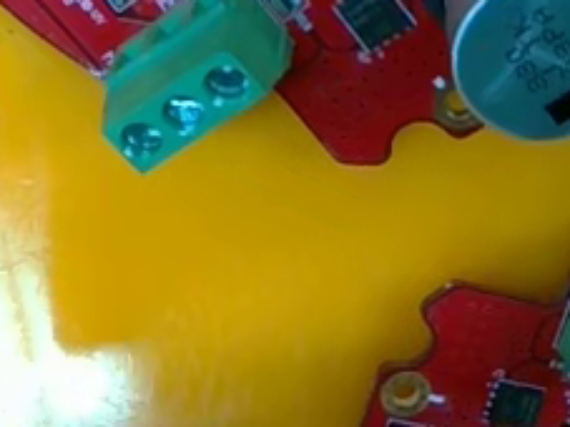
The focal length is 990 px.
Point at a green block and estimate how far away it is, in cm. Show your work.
Position in the image: (217, 54)
Edge pixels: (107, 133), (270, 16)
Span in the image = sqrt((270 - 107)^2 + (133 - 16)^2) = 201 px
Physical span ≈ 1.9 cm
Distance = focal length * physical span / span in the image = 990 * 1.9 / 201 = 9.4 cm
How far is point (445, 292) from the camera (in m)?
0.116
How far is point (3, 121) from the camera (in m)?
0.107
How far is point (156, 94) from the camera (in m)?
0.088
